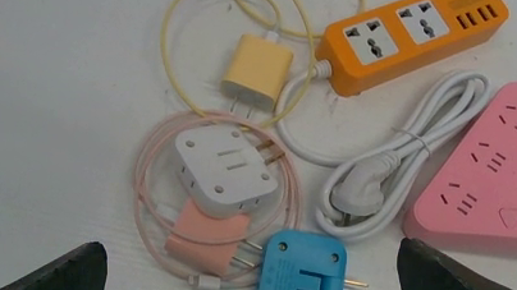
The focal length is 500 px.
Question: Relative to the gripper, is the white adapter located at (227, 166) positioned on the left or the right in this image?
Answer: left

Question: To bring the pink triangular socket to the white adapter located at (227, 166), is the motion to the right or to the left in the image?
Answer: left

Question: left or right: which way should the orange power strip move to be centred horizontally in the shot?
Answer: left

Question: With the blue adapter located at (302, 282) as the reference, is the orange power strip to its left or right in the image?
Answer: right

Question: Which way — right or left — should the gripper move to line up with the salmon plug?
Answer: left

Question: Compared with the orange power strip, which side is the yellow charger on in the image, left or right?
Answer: left

